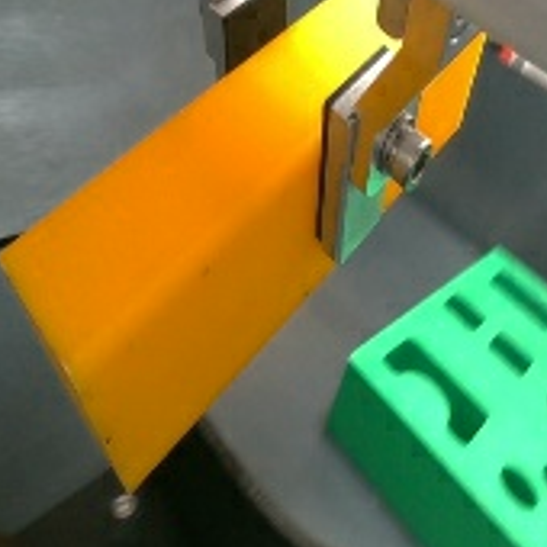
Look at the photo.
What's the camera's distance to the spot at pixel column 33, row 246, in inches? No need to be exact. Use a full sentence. The z-distance from the camera to the spot at pixel column 33, row 246 is 4 inches.
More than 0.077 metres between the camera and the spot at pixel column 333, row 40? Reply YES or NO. YES.
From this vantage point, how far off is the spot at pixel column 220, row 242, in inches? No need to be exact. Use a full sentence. The range from the camera to the spot at pixel column 220, row 242 is 4 inches.
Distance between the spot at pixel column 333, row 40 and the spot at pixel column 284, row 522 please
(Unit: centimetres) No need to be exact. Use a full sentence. Taking depth into account, the spot at pixel column 333, row 40 and the spot at pixel column 284, row 522 are 15 centimetres apart.
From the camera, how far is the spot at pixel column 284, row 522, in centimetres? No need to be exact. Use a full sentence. Along the camera's viewing axis, the spot at pixel column 284, row 522 is 21 centimetres out.
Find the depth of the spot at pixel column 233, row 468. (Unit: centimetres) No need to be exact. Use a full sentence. In camera coordinates, the spot at pixel column 233, row 468 has a depth of 23 centimetres.
